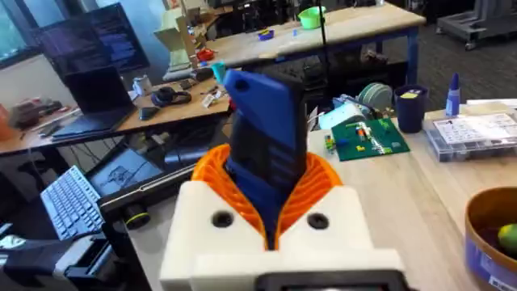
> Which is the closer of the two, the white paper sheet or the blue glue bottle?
The white paper sheet.
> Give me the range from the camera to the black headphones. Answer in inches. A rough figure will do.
~64 inches.
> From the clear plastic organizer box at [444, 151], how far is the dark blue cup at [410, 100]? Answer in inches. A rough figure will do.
~6 inches.
